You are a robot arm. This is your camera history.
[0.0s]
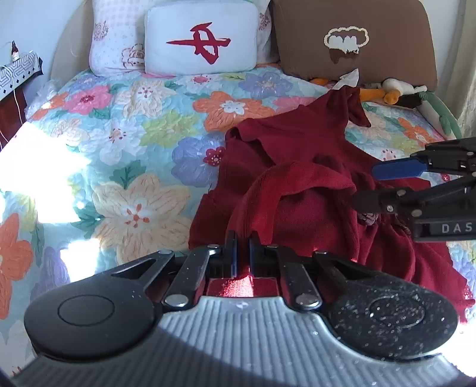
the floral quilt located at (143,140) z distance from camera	38.6 cm.
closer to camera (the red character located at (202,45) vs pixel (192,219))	Pixel (192,219).
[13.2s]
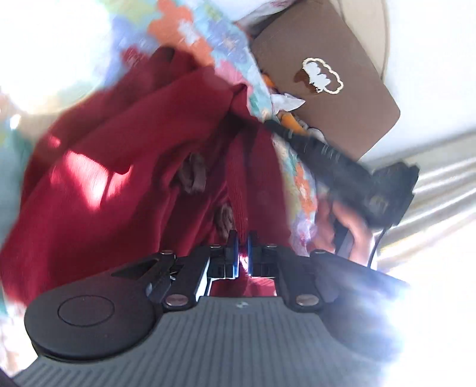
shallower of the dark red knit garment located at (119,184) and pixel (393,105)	The dark red knit garment located at (119,184).
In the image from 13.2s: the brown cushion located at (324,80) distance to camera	59.4 cm.
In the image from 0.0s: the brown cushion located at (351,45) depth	51.3 cm.
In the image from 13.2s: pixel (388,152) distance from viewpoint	103.3 cm.
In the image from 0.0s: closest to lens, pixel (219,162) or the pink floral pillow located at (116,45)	Pixel (219,162).
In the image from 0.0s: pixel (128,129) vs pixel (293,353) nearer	Pixel (293,353).
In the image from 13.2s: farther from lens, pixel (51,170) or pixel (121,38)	Pixel (121,38).
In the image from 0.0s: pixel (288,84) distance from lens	56.1 cm.
